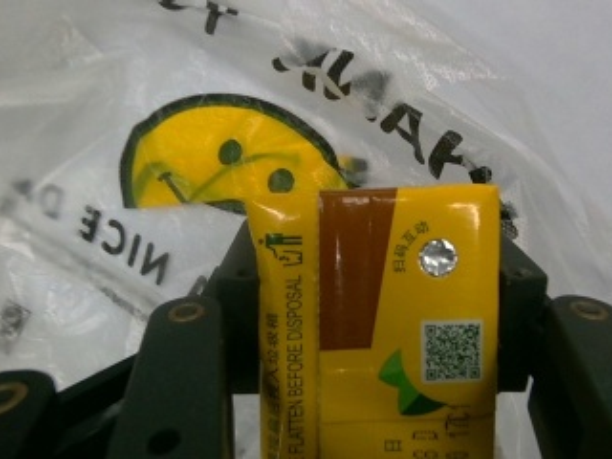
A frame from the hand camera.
**If you measured straight from pixel (251, 295) to pixel (391, 111) with a ruler, what would you get? Reply in plain English.**
The estimated distance from pixel (391, 111) to pixel (251, 295) is 4.0 inches.

**Need to know the nearer one: the crumpled bag at (77, 144) or pixel (266, 274). Reply in plain English.**
Measured from the camera, the closer of the crumpled bag at (77, 144) and pixel (266, 274) is pixel (266, 274).

**farther from camera: pixel (435, 249) or pixel (207, 190)? Reply in plain English.**
Ranking pixel (435, 249) and pixel (207, 190) by depth, the farther comes out as pixel (207, 190).

